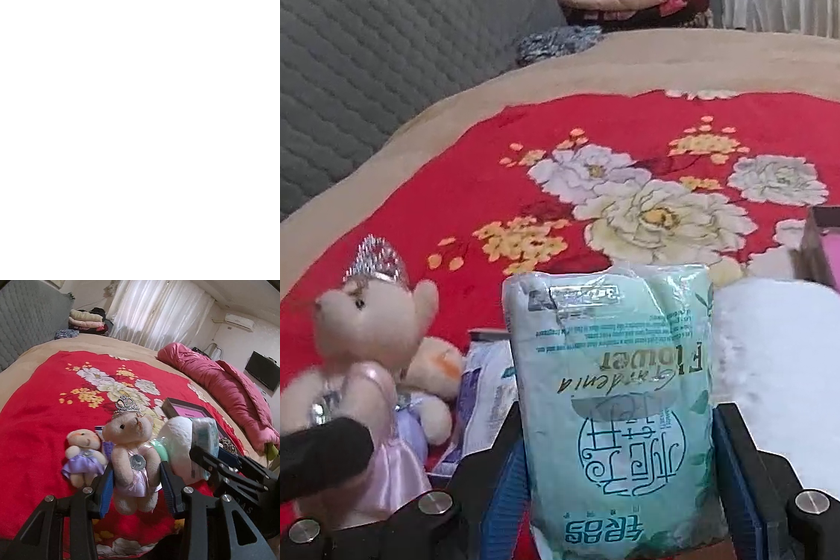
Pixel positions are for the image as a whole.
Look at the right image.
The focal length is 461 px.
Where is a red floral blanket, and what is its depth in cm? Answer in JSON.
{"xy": [562, 142], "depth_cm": 58.7}
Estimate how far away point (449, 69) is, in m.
0.973
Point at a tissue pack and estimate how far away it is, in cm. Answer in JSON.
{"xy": [622, 418], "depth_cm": 10.1}
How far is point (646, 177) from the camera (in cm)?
49.3
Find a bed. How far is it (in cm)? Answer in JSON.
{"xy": [287, 262], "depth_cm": 41.9}
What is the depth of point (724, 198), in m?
0.440
